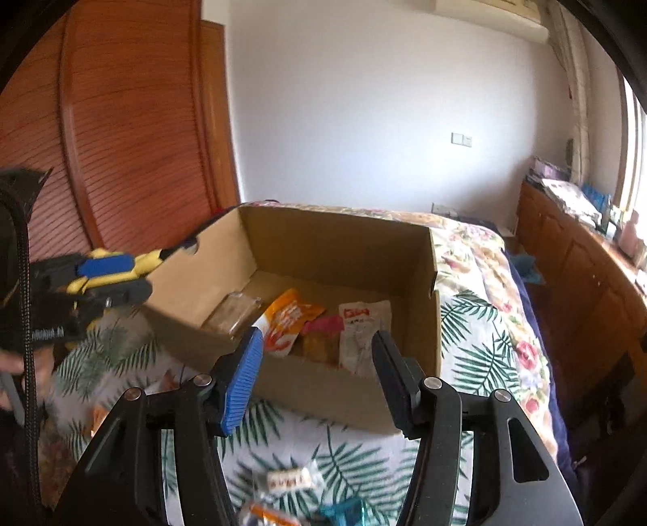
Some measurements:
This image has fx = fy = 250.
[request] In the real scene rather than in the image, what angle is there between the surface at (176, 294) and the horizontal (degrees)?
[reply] 81
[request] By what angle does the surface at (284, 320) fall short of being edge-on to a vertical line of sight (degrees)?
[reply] 77
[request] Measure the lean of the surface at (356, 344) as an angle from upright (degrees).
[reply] 80
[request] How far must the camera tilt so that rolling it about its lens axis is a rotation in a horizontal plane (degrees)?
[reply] 55
